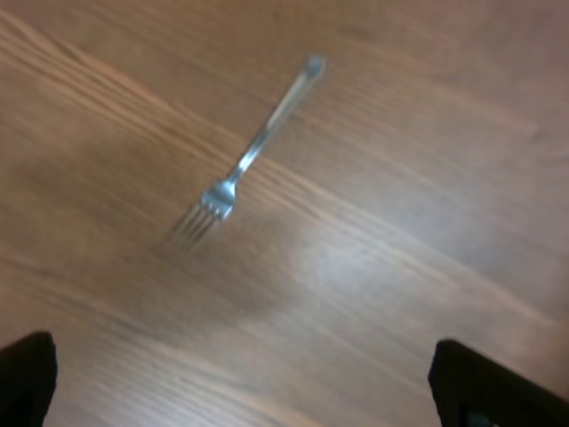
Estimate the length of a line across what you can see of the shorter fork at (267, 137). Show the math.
Actual span ≈ 17.6 cm
Endpoints: (182, 244), (324, 67)
Span in pixels = √((324 − 182)² + (244 − 67)²) = 227 px
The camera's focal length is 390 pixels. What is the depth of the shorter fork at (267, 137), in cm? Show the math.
Distance from the camera = focal length × actual span / span in pixels = 390 × 17.6 / 227 = 30.2 cm
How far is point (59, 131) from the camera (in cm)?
30.3
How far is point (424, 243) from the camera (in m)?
0.30
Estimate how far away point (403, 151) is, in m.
0.30
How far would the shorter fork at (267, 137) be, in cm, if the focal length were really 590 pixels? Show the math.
Distance from the camera = focal length × actual span / span in pixels = 590 × 17.6 / 227 = 45.7 cm
